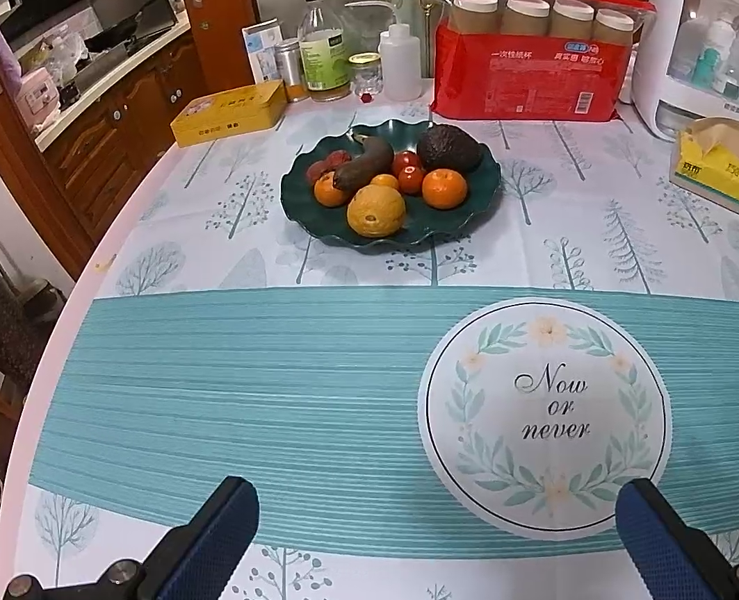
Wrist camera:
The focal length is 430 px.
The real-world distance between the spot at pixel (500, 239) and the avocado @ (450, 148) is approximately 118 mm.
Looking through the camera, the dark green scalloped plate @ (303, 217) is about 439 mm away.
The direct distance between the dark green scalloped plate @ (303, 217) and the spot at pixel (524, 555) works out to 368 mm.
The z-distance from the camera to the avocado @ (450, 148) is 440 mm.
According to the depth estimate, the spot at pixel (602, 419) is 278 mm from the camera.
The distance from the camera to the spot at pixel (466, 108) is 557 mm.
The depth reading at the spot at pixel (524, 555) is 228 mm.
